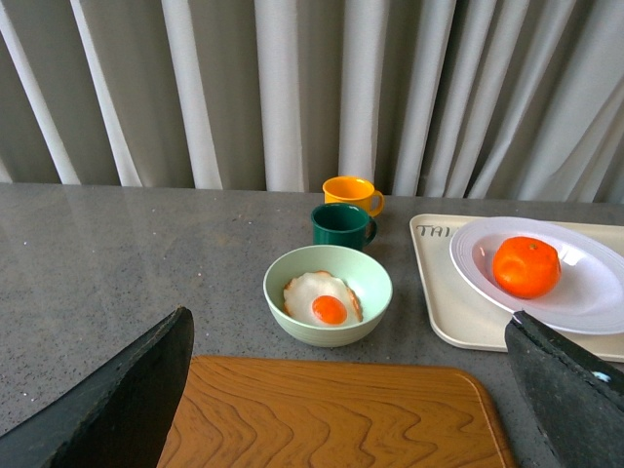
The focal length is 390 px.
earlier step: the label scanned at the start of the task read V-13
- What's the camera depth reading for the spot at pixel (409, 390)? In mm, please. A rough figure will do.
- The depth is 335 millimeters.
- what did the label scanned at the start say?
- V-13
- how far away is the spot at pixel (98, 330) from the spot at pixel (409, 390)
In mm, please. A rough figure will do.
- About 319 millimeters, straight-line.
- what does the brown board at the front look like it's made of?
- wood
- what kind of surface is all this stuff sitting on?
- a grey speckled tabletop
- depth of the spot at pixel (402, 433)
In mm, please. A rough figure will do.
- Roughly 302 millimeters.
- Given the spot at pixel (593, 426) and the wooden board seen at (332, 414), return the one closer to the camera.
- It's the spot at pixel (593, 426).
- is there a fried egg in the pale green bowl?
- yes, there's a fried egg in the bowl.
